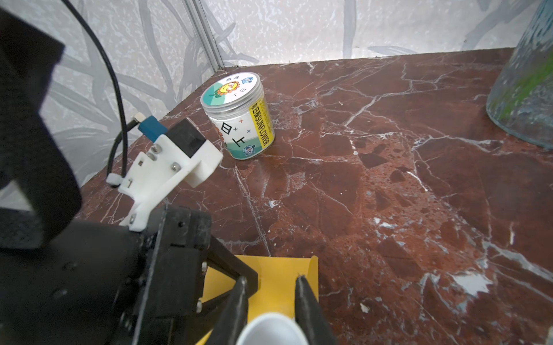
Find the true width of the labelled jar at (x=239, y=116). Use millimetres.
72
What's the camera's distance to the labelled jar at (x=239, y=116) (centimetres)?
24.2
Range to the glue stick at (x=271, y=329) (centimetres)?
6.5
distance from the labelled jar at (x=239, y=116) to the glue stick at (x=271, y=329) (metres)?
0.214
